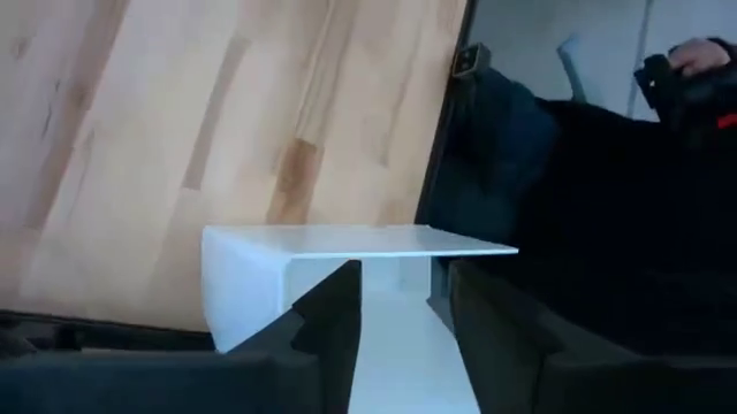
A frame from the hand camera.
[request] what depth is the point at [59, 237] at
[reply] Close to 331 mm.
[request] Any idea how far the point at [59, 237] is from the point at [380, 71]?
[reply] It's about 396 mm.
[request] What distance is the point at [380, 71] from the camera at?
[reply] Roughly 497 mm.
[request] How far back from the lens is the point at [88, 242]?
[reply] Somewhere near 341 mm.
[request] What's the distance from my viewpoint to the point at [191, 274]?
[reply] Somewhere near 386 mm.
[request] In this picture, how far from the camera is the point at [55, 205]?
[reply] 329 mm from the camera.
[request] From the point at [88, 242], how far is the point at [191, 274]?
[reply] Just about 95 mm.
